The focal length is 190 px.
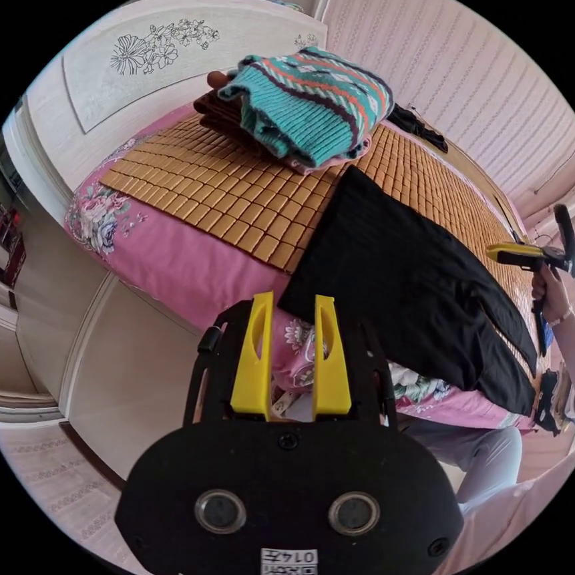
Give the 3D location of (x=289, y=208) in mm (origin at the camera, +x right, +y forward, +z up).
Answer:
(3, 325, 144)

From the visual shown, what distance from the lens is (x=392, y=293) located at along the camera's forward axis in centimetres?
27.8

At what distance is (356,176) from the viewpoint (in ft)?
1.142

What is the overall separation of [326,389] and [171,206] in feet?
1.239

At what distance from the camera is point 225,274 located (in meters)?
0.270

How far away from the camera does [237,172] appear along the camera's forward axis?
1.137 feet

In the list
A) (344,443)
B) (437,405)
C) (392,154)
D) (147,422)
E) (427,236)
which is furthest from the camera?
(147,422)

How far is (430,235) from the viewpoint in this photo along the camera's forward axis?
1.130ft

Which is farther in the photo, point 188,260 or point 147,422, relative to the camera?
point 147,422

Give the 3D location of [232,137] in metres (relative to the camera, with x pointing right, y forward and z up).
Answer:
(-0.133, 0.350, 0.351)

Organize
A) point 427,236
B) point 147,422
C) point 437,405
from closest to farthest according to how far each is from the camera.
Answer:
point 437,405
point 427,236
point 147,422

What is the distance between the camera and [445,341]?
25.3 centimetres

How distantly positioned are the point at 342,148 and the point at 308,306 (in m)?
0.297

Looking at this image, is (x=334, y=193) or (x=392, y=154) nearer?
(x=334, y=193)

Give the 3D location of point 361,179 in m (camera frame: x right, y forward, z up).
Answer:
(0.158, 0.349, 0.235)

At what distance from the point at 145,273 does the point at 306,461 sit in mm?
345

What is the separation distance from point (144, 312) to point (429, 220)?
3.861 feet

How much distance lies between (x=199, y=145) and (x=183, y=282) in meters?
0.378

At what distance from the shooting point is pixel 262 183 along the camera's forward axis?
342 mm

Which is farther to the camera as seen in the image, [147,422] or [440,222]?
[147,422]

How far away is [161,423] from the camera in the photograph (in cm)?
63.8

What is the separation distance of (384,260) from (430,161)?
78.3 cm

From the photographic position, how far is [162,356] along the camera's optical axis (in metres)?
0.738
